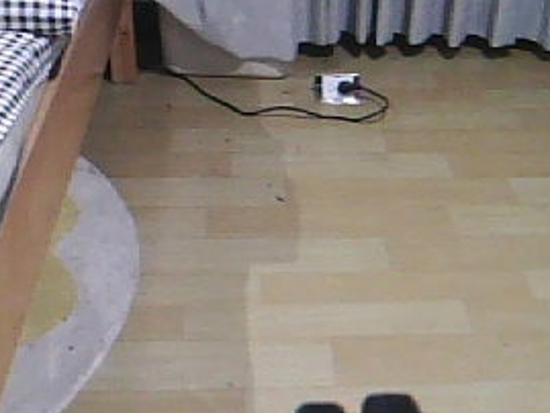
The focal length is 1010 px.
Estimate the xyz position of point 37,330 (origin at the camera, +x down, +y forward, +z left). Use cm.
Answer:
(20.1, 168.2, 38.2)

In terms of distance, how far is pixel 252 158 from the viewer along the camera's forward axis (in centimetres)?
227.5

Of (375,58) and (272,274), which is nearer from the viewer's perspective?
(272,274)

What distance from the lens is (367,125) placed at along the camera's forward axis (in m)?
2.435

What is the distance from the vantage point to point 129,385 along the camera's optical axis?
1583mm

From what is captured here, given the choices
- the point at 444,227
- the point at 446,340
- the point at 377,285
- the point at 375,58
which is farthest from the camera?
the point at 375,58

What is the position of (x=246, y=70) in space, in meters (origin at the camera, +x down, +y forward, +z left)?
(-0.355, 2.671, 0.072)

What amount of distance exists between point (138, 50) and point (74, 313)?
1115 mm

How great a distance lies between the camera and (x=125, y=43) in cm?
257.5

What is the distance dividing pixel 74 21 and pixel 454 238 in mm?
854

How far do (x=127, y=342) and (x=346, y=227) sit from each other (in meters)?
0.542

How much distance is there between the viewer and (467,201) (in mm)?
2120

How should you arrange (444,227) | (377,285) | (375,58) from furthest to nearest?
(375,58), (444,227), (377,285)

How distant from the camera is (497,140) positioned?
2.381 metres

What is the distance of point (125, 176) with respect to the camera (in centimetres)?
218.1

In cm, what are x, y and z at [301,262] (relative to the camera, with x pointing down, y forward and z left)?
(10.6, 189.6, -5.1)

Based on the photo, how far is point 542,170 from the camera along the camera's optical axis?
225.5 centimetres

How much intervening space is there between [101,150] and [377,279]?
29.92 inches

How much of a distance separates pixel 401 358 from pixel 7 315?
0.684 meters

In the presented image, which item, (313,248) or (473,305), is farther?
(313,248)

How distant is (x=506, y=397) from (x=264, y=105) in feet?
3.852

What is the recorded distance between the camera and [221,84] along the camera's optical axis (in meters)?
2.632

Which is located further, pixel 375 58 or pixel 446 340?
pixel 375 58
